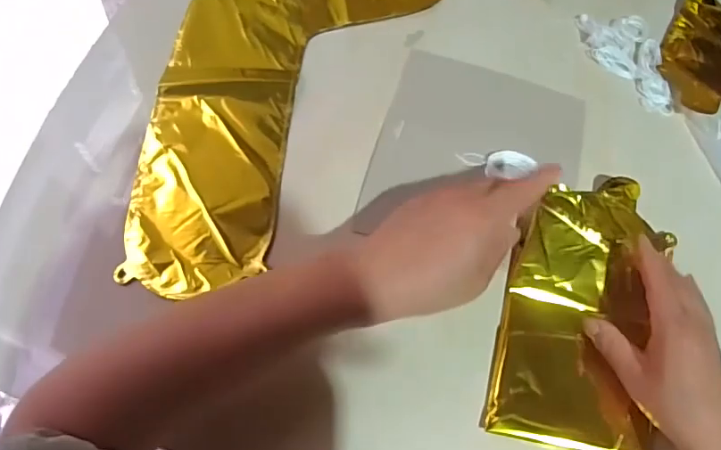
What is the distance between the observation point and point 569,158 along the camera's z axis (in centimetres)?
44.8

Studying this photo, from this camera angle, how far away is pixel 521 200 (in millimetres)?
355

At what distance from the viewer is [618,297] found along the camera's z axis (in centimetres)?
39.0

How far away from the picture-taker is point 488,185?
0.353 m

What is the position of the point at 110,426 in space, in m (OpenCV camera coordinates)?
(-0.148, 0.103, 0.278)

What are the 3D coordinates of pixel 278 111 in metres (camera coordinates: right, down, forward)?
(-0.071, -0.098, 0.456)

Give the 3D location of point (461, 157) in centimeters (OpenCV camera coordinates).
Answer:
(8.0, -5.6, 44.1)

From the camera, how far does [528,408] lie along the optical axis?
13.86 inches

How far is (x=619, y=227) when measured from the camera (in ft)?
1.371

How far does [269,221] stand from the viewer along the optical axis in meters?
0.410

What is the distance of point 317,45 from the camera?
0.496 m

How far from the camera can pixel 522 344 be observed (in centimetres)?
37.3
